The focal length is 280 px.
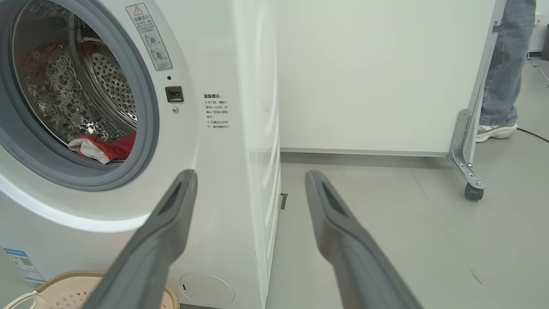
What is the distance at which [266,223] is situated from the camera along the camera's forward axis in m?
0.542

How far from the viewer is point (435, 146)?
3.161 ft

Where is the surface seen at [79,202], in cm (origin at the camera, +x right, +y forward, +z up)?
(-34.3, 44.6, -8.3)

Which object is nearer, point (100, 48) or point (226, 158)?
point (226, 158)

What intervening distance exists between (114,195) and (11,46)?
11.60 inches

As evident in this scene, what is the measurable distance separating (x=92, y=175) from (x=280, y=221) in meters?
0.514

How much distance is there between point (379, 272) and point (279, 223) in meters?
0.737

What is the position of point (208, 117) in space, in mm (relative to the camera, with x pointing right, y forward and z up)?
(-81, 338, 46)

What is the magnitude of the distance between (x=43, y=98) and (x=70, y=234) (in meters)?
0.280

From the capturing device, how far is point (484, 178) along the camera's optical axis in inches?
38.31

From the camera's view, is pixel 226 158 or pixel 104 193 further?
pixel 104 193

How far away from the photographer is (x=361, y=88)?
88.9 cm

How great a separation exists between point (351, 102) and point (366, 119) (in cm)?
7.8

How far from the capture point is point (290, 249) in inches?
27.75

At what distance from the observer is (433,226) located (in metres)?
0.783

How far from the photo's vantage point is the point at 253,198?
1.309ft

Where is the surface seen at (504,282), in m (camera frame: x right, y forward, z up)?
(0.491, 0.620, -0.274)

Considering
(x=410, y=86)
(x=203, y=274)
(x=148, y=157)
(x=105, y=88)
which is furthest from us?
(x=410, y=86)

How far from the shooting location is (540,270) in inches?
25.35

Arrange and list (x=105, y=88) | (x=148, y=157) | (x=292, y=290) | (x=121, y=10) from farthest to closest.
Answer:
1. (x=105, y=88)
2. (x=292, y=290)
3. (x=148, y=157)
4. (x=121, y=10)

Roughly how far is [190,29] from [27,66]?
403mm

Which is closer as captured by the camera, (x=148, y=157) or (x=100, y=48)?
(x=148, y=157)

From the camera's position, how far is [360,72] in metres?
0.866
